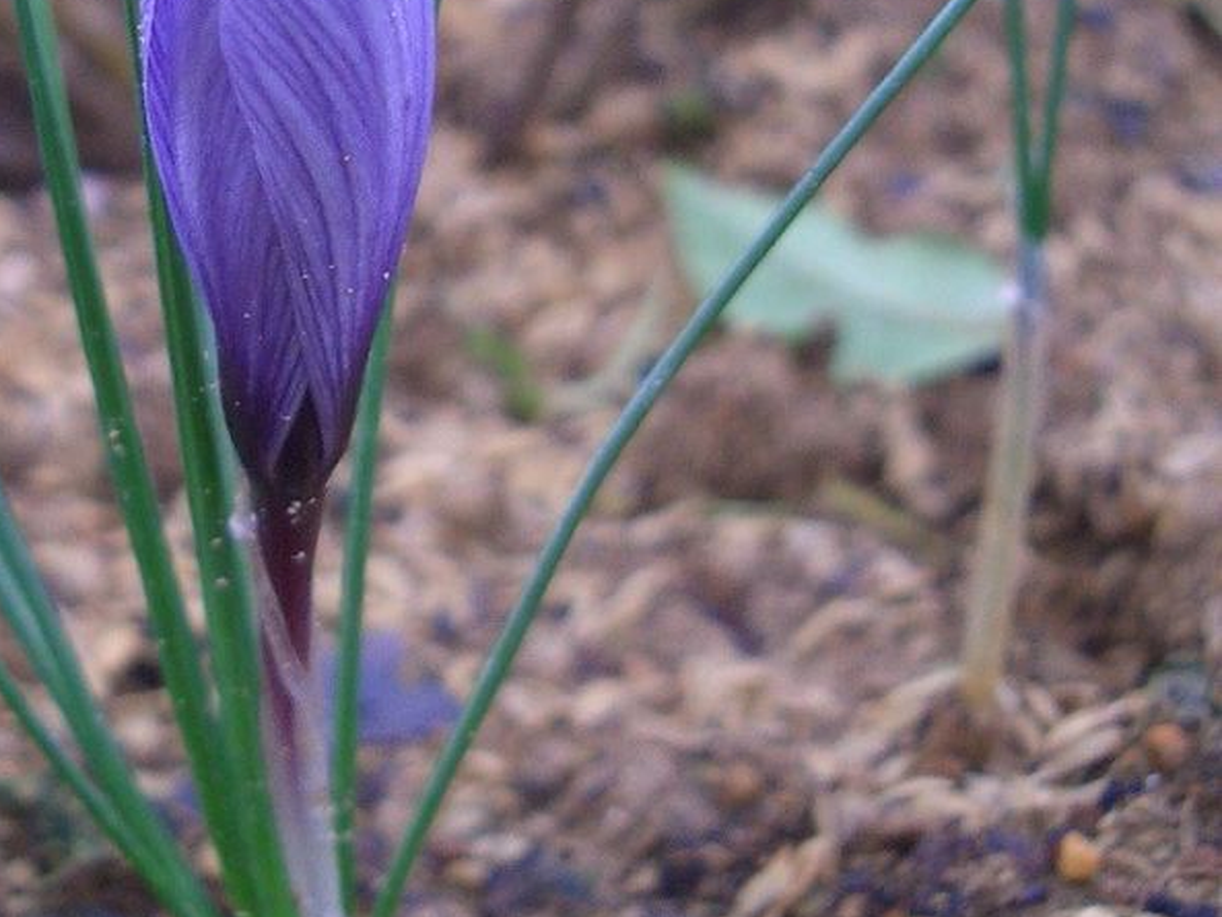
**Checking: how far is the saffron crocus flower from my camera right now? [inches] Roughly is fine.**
6 in.

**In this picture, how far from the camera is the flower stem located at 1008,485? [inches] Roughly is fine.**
8 in.

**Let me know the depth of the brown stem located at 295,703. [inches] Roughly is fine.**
7 in.

